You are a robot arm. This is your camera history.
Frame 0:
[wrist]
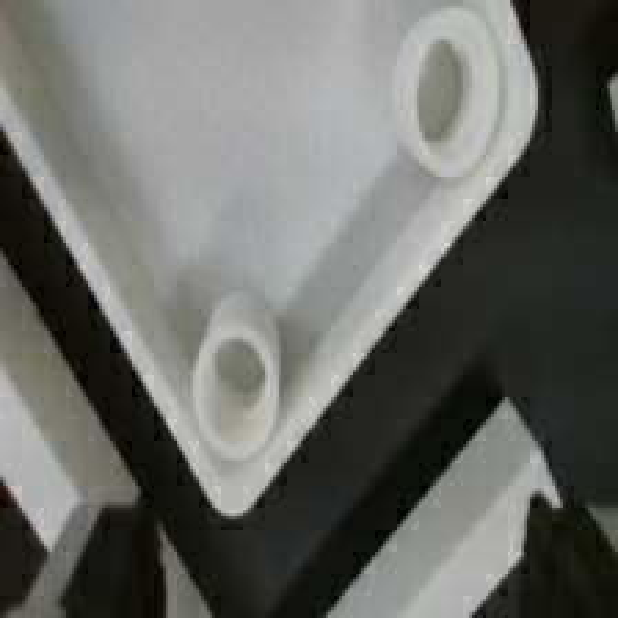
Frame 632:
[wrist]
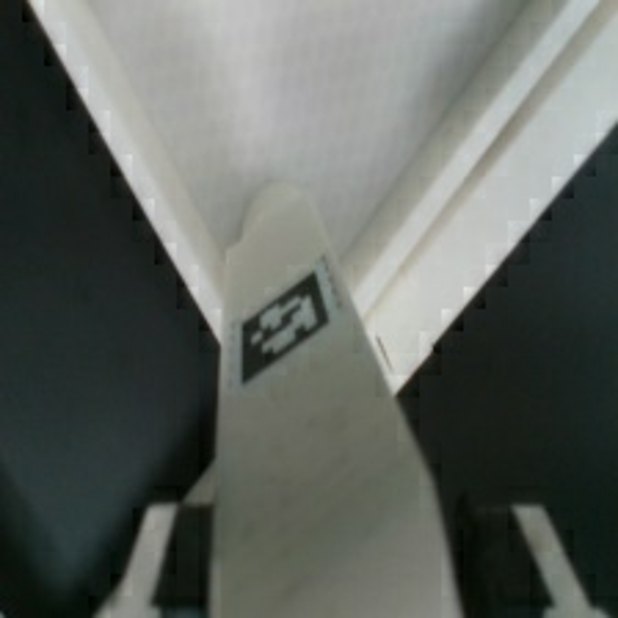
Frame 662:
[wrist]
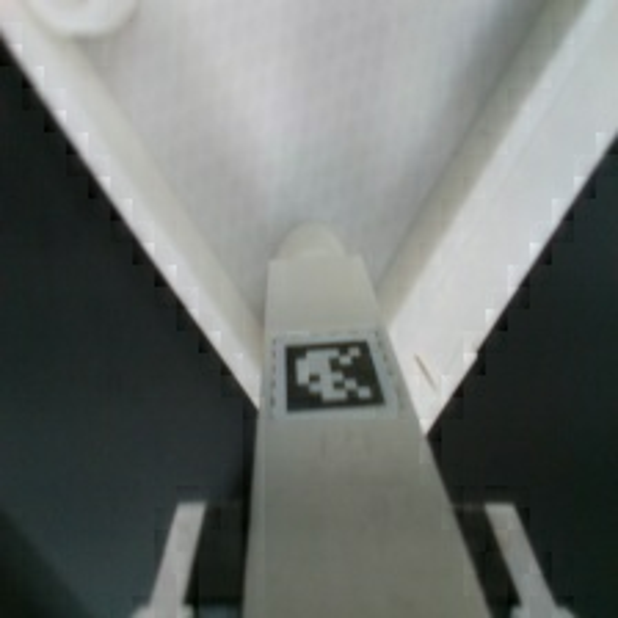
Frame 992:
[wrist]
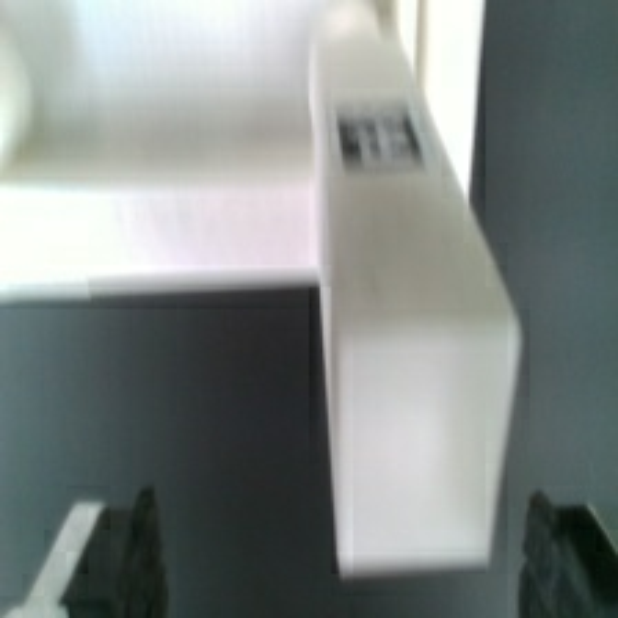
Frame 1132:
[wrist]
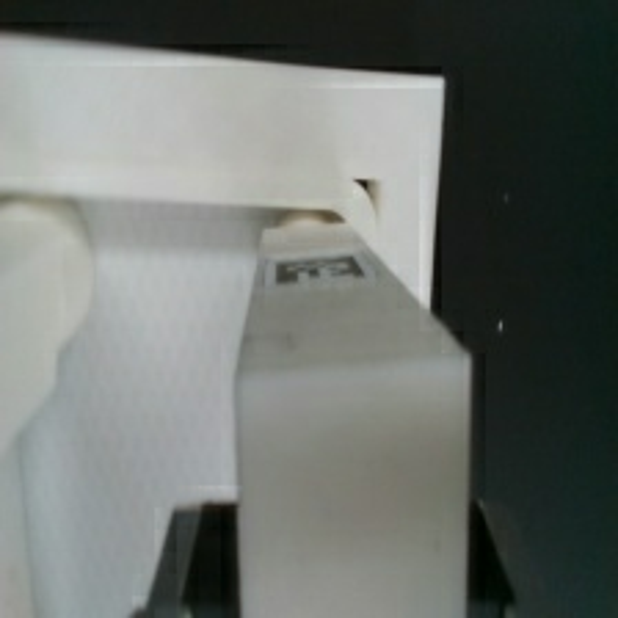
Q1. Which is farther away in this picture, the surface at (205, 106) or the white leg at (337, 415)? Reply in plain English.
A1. Of the surface at (205, 106) and the white leg at (337, 415), the one farther from the camera is the surface at (205, 106).

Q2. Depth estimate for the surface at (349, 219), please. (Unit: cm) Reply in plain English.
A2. From the viewpoint of this photo, the surface at (349, 219) is 15.6 cm away.

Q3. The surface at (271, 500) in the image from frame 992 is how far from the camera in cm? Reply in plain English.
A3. The distance from the camera to the surface at (271, 500) in the image from frame 992 is 30.3 cm.

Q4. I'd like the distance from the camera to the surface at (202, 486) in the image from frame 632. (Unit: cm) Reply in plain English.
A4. As far as I can tell, the surface at (202, 486) in the image from frame 632 is 19.3 cm from the camera.

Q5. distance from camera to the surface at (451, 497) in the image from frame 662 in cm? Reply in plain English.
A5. The camera is separated from the surface at (451, 497) in the image from frame 662 by 20.1 cm.

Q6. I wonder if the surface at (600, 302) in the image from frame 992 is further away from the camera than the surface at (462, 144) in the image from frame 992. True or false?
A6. true

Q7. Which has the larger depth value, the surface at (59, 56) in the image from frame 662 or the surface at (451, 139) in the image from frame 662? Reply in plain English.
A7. Of the surface at (59, 56) in the image from frame 662 and the surface at (451, 139) in the image from frame 662, the more distant from the viewpoint is the surface at (451, 139) in the image from frame 662.

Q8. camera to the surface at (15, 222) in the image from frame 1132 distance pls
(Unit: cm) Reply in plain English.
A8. The estimated depth of the surface at (15, 222) in the image from frame 1132 from the camera is 14.8 cm.

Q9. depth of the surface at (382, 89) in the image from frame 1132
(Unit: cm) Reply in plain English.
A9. In camera coordinates, the surface at (382, 89) in the image from frame 1132 has a depth of 15.0 cm.

